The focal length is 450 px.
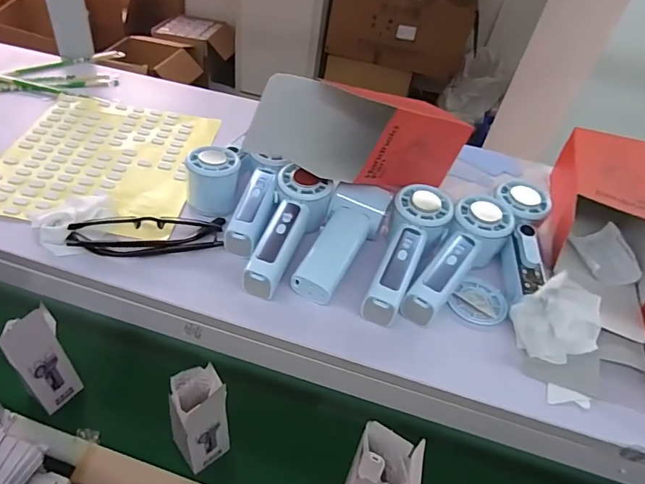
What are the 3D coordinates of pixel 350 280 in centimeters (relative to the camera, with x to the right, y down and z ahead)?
(2.6, 3.7, 44.4)

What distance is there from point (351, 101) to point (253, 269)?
186 millimetres

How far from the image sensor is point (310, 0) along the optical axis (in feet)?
8.392

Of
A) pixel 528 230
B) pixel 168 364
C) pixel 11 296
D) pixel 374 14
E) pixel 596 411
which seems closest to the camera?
pixel 596 411

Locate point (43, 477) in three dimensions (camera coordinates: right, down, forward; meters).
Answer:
(-0.370, 0.312, 0.569)

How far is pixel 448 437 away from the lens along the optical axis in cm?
92.8

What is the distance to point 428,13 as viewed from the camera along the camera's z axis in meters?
2.561

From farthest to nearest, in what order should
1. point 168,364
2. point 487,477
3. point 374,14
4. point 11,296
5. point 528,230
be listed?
point 374,14, point 487,477, point 168,364, point 11,296, point 528,230

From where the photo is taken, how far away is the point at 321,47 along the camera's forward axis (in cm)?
271.9

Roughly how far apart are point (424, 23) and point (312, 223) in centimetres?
248.6

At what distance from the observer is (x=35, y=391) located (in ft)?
2.272

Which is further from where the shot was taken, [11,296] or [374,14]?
[374,14]

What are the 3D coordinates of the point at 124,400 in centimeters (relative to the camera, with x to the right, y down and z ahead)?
(-34.1, 27.1, 75.1)

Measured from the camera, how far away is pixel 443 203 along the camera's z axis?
0.474 meters

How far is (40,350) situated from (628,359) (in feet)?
2.425

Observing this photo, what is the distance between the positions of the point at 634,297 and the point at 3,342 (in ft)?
2.534

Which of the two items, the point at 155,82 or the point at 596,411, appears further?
the point at 155,82

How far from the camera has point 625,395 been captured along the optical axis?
40.9 cm

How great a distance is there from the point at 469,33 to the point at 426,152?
243.1 cm

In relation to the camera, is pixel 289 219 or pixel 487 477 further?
pixel 487 477

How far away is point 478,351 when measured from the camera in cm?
42.5

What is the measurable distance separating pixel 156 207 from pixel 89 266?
0.352 feet

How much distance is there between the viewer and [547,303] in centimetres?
42.4
